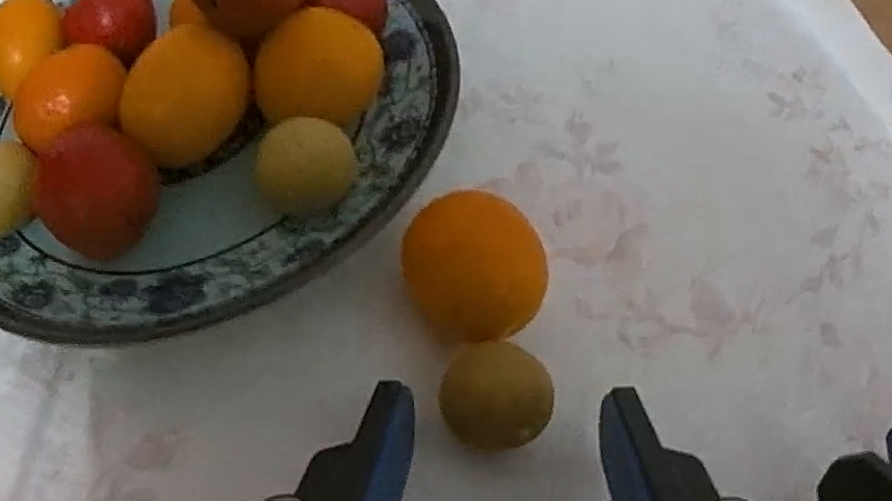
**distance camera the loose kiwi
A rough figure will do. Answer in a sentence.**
From where the picture was taken, the loose kiwi is about 12 cm away.

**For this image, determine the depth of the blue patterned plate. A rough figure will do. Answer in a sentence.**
The blue patterned plate is at a depth of 13 cm.

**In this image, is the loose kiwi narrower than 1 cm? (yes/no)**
no

